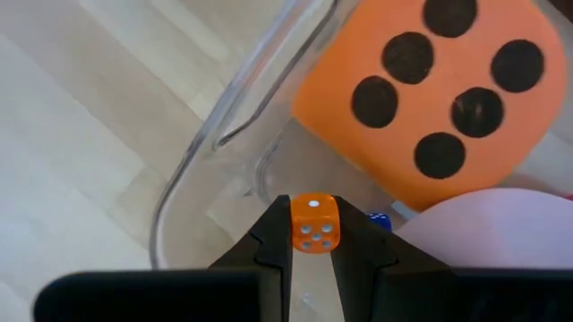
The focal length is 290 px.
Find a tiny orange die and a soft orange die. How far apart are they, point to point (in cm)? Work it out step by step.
Tiny orange die: pixel (314, 223), depth ≈ 8.6 cm
Soft orange die: pixel (444, 85), depth ≈ 9.8 cm
Difference across the image ≈ 6.4 cm
Depth difference = 9.8 - 8.6 = 1.2 cm
Distance = √(difference across the image² + depth difference²) = √(6.4² + 1.2²) = 6.5 cm
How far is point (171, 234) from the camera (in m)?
0.201
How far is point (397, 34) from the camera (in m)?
0.099
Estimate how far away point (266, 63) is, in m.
0.185
